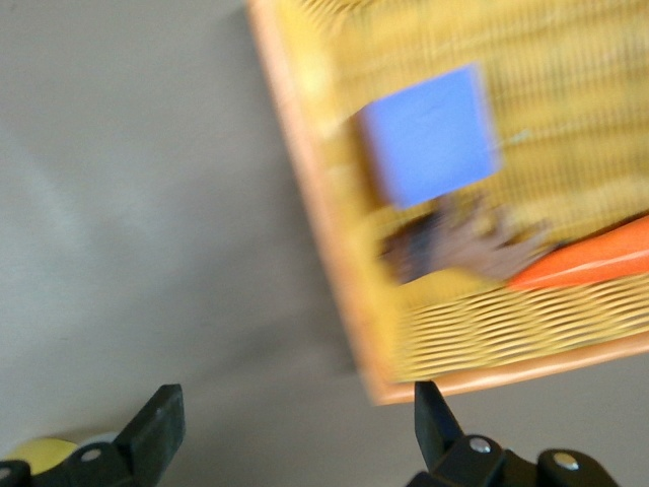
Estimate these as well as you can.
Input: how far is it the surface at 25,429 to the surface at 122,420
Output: Somewhere around 8.7 cm.
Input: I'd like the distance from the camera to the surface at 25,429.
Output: Close to 34.0 cm.
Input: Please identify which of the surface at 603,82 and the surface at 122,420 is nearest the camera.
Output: That's the surface at 603,82.
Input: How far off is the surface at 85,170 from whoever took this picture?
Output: Roughly 28.7 cm.
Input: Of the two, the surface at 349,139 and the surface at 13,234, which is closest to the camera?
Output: The surface at 349,139, by the look of it.
